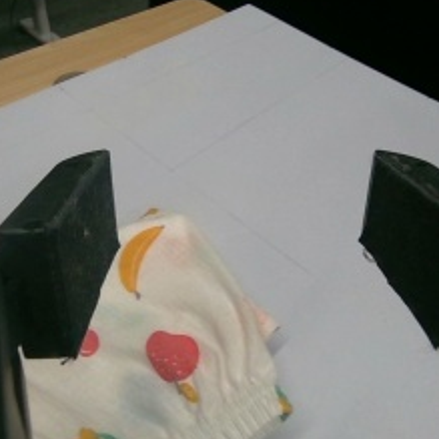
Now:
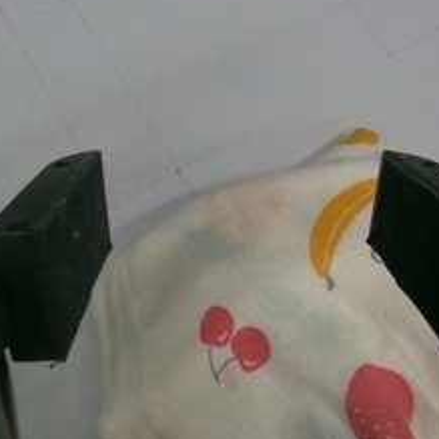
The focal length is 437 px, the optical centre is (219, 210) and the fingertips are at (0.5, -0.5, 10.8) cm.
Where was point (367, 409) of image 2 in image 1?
[159, 352]
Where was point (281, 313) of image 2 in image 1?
[104, 317]
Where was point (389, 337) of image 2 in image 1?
[179, 316]
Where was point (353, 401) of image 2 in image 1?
[150, 349]
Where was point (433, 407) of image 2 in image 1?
[210, 347]
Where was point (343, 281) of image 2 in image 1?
[146, 292]
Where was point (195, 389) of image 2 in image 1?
[52, 373]
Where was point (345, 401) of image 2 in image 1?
[146, 352]
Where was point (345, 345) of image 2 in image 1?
[149, 326]
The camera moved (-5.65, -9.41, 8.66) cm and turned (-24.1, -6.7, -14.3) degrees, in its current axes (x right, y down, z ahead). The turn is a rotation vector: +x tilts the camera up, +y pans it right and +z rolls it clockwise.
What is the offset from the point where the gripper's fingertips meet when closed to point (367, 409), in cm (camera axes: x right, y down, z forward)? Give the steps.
Same point in image 1: (159, 352)
Lens distortion: small
Without the rotation = (159, 352) rotated by (24.1, 6.7, 14.3) degrees = (203, 153)
Shift in y = 153 - 409 = -256 px
Pixels from centre = 153 - 210 = -57 px
Depth = (focal length * move down - pixels from centre * move ahead) / shift = (437 * (-9.41) - (-57) * 8.66) / (-256) = (-4112.17 - (-493.62)) / (-256) = -3618.55 / (-256) = 14.1 cm
Right of the camera = (x - centre x) * depth / focal length = (367 - 219) * 14.1 / 437 = 4.8 cm
Down from the camera = (y - centre y) * depth / focal length = (409 - 210) * 14.1 / 437 = 6.4 cm
Offset = (right, down, depth) - fingertips = (4.8, 6.4, 14.1) - (0.5, -0.5, 10.8) = (4.3, 6.9, 3.3) cm
Would the fingertips close on that exact spot? no
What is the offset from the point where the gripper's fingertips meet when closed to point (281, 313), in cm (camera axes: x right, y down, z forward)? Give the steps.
Same point in image 1: (104, 317)
Lens distortion: small
Without the rotation = (104, 317) rotated by (24.1, 6.7, 14.3) degrees = (158, 107)
Shift in y = 107 - 313 = -206 px
Pixels from centre = 107 - 210 = -103 px
Depth = (focal length * move down - pixels from centre * move ahead) / shift = (437 * (-9.41) - (-103) * 8.66) / (-206) = (-4112.17 - (-891.98)) / (-206) = -3220.19 / (-206) = 15.6 cm
Right of the camera = (x - centre x) * depth / focal length = (281 - 219) * 15.6 / 437 = 2.2 cm
Down from the camera = (y - centre y) * depth / focal length = (313 - 210) * 15.6 / 437 = 3.7 cm
Offset = (right, down, depth) - fingertips = (2.2, 3.7, 15.6) - (0.5, -0.5, 10.8) = (1.7, 4.2, 4.8) cm
Would the fingertips close on that exact spot? no
